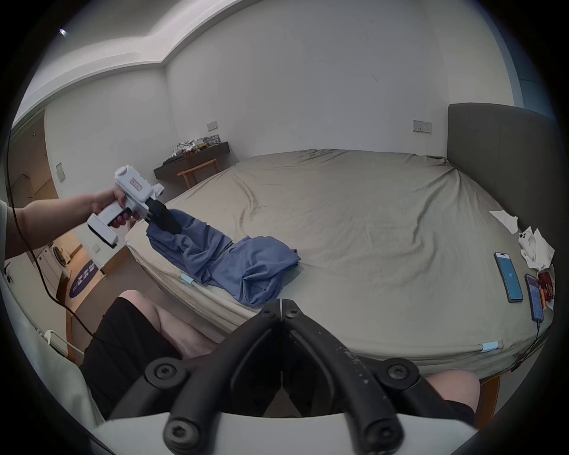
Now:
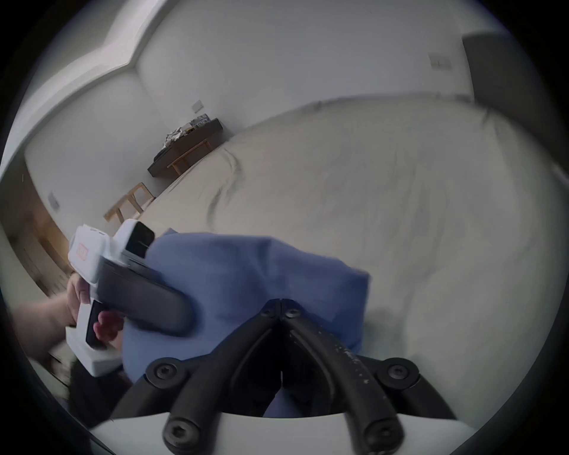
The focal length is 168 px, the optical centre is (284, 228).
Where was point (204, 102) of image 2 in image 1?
[218, 124]
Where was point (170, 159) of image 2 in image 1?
[180, 168]
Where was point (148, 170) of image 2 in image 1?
[154, 171]
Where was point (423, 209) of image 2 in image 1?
[349, 236]
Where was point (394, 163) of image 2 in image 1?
[345, 213]
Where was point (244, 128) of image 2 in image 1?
[248, 157]
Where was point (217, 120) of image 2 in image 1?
[227, 143]
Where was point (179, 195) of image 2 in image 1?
[201, 206]
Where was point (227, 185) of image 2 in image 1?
[247, 209]
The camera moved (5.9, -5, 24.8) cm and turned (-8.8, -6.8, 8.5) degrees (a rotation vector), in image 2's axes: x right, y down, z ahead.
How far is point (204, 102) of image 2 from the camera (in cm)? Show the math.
In image 1: (218, 124)
Lens distortion: too large to triangulate
Depth ≈ 130.2 cm
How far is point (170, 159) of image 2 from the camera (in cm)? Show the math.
In image 1: (180, 168)
Lens distortion: too large to triangulate
Depth ≈ 126.1 cm
